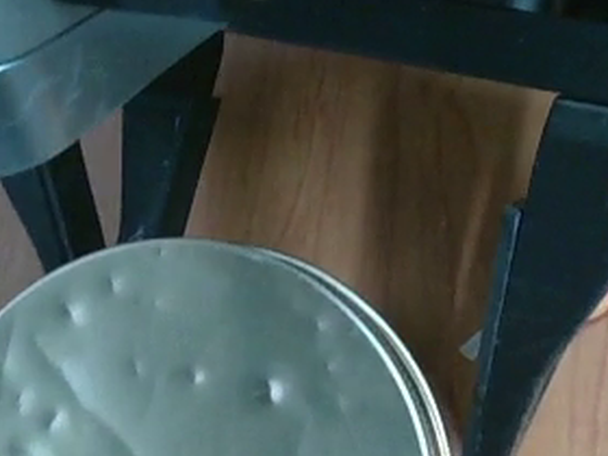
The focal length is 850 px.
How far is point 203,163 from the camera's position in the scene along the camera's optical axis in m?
0.195

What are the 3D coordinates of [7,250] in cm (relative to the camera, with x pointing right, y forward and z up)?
(-7.3, 22.2, -0.6)

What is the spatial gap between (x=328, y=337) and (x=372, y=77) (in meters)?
0.096

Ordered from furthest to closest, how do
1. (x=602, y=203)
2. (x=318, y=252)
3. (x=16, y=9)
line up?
(x=318, y=252) → (x=602, y=203) → (x=16, y=9)

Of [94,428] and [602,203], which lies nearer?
[602,203]

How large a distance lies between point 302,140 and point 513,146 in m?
0.050

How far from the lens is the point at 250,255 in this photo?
0.433ft

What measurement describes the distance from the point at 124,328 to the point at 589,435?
9.8 cm

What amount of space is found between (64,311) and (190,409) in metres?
0.026

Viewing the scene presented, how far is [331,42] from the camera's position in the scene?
0.384 ft

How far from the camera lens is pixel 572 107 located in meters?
0.104

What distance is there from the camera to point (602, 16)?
112 mm

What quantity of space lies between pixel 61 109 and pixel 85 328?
0.064 m

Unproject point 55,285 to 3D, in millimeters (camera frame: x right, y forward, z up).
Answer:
(-39, 138, -9)

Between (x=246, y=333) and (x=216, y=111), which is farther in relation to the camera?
(x=216, y=111)

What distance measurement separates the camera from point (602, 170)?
0.105 m

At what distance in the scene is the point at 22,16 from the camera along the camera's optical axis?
0.235ft

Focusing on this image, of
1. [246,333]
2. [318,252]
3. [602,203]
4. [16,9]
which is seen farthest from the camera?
[318,252]

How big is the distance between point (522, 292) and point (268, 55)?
0.378ft

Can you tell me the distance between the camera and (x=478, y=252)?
18.6 cm

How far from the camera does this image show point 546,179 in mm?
109

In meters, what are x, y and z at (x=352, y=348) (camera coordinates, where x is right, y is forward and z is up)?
(0.007, 0.123, -0.018)
